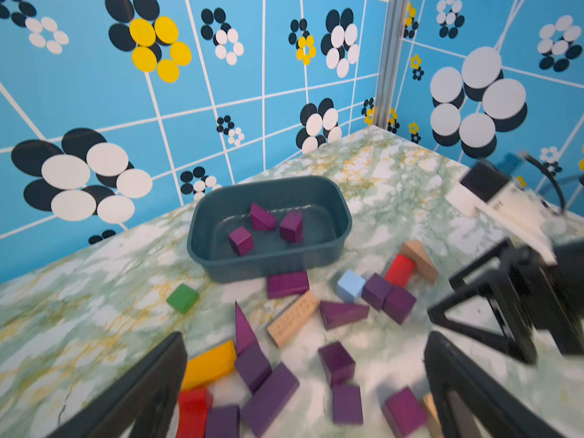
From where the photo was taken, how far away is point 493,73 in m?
0.506

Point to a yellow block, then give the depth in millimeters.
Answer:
[208,364], 298 millimeters

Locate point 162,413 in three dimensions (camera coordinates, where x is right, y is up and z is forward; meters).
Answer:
(-0.043, -0.061, 0.088)

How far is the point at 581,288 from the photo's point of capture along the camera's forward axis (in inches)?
6.88

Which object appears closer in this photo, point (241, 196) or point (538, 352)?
point (538, 352)

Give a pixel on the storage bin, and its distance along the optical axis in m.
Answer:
(259, 266), 0.356 m

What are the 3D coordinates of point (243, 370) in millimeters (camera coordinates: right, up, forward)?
(-51, -153, 277)

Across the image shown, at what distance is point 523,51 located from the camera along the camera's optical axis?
1.495ft

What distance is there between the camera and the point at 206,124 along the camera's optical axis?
48.3 cm

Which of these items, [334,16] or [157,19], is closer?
[157,19]

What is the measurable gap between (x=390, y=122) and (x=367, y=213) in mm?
442

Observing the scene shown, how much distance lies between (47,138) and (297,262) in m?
0.404

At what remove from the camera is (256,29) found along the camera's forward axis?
44.6cm

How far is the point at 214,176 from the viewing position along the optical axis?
1.803 ft

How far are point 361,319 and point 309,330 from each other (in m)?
0.071

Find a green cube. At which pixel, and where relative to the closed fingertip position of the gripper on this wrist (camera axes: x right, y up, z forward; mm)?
(182,299), offset (-156, -59, 258)

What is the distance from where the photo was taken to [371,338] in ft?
1.050

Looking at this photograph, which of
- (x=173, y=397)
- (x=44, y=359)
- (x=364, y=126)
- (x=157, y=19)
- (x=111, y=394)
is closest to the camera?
(x=111, y=394)

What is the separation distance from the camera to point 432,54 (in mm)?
588

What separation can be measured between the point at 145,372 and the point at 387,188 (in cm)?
52.3
